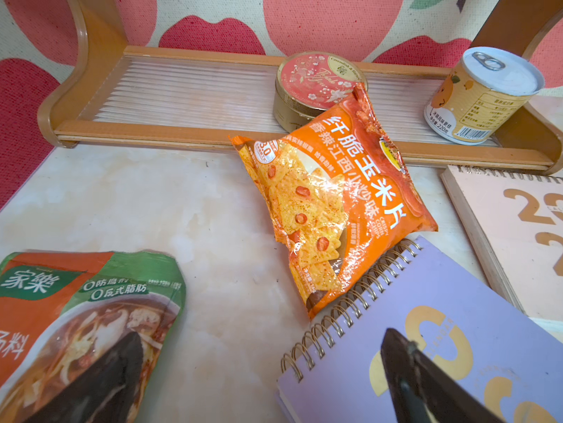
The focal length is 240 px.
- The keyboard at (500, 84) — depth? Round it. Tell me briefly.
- I can't spot any keyboard.
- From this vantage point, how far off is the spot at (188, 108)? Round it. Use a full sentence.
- Looking through the camera, the spot at (188, 108) is about 27 cm away.
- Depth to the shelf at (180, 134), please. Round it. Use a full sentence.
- The photo places the shelf at (180, 134) at a depth of 21 cm.
